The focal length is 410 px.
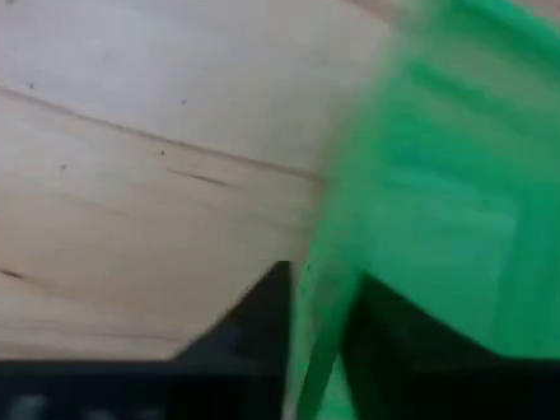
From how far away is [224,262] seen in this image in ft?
0.449

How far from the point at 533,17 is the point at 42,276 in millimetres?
205

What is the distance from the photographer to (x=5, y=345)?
11.7cm

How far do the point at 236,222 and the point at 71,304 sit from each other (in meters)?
0.056

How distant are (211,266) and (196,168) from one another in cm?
3.2

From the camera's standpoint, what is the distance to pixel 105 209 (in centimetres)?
12.4

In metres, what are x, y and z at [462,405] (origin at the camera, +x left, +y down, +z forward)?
(-0.020, 0.022, 0.046)

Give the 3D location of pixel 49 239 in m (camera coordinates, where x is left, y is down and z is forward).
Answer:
(0.068, 0.009, 0.119)

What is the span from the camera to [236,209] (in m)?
0.137

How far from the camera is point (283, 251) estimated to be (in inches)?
5.63

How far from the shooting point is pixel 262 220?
0.140 metres

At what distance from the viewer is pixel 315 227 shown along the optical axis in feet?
0.478

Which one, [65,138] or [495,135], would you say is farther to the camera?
[495,135]

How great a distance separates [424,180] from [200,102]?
84 mm

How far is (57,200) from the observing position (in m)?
0.119

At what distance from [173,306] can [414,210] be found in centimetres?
9.0

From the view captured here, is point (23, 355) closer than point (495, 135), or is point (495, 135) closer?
point (23, 355)

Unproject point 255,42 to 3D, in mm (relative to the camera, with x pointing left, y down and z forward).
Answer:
(8, -55, 135)

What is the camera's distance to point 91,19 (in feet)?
0.391

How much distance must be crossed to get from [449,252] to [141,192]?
113 millimetres
